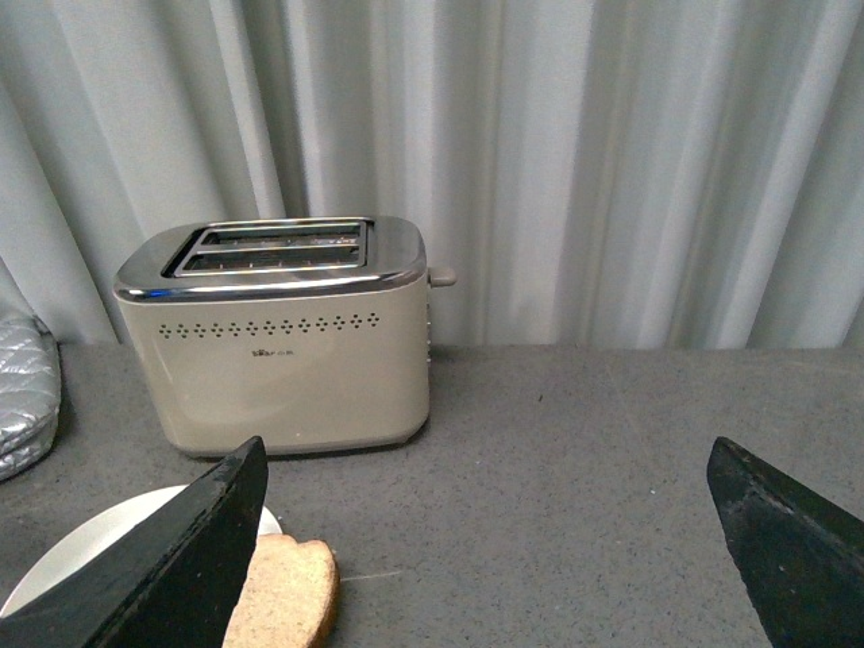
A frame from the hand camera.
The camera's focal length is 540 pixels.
1. What direction, left or right, puts the gripper in line with the light brown wholewheat bread slice?
Options: right | left
left
2. If we only count the gripper's forward direction, how far is the light brown wholewheat bread slice from the fingertips?
Options: 8 cm | 13 cm
13 cm
